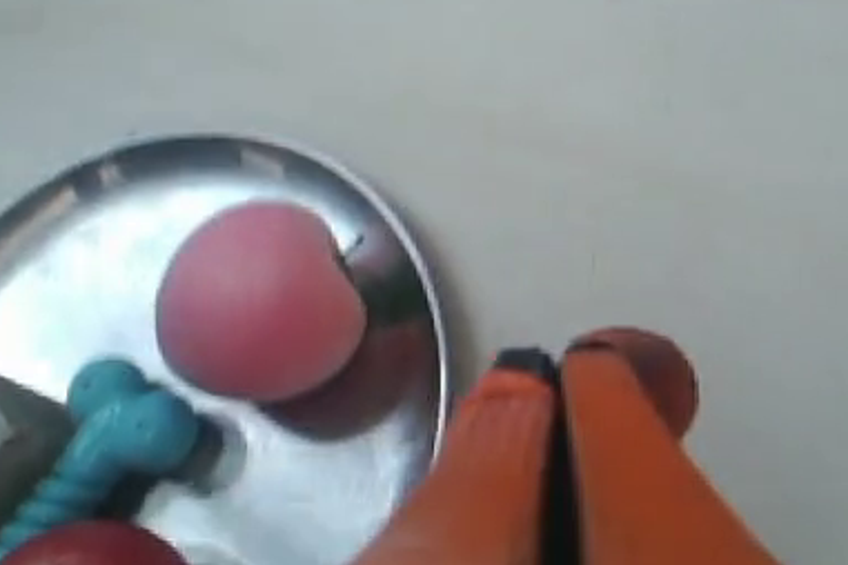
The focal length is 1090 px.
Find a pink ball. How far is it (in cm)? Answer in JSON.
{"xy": [263, 299], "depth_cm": 40.8}
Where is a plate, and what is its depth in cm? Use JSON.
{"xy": [56, 248], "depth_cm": 50.1}
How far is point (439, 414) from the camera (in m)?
0.430
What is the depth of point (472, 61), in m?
0.513
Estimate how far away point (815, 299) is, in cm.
43.2
